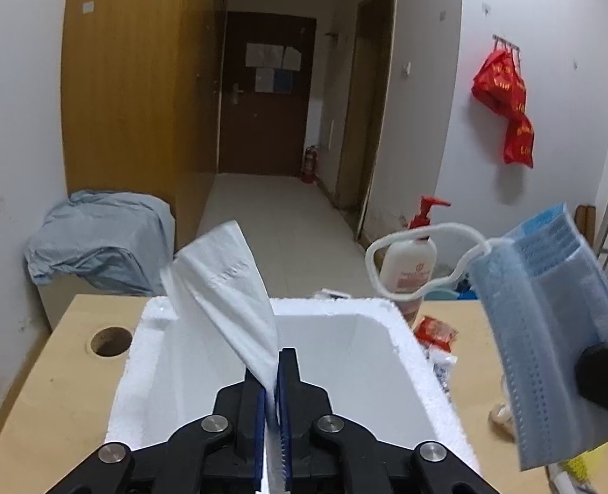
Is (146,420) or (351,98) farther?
(351,98)

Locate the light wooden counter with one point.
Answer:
(63, 382)

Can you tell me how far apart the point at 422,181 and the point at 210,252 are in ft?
5.85

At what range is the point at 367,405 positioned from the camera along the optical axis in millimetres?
214

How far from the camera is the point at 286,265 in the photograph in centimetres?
213.2

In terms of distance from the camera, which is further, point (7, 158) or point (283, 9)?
point (283, 9)

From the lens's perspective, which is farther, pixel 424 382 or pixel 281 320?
pixel 281 320

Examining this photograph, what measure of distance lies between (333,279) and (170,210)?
3.472 ft

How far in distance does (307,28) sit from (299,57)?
397 mm

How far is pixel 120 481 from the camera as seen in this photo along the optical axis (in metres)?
0.05

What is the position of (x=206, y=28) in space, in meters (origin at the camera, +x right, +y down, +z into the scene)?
(-0.626, -1.554, 1.886)

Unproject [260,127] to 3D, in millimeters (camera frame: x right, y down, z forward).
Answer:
(-495, -1450, 3800)

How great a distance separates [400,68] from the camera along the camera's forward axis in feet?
6.18

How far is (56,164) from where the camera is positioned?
3.988 ft

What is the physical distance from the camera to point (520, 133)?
140.6 centimetres

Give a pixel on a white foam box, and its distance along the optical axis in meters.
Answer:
[407,366], 0.181 meters

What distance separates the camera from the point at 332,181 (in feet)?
10.91

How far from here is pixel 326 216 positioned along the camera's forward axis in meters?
3.04

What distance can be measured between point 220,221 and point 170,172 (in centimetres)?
117.8
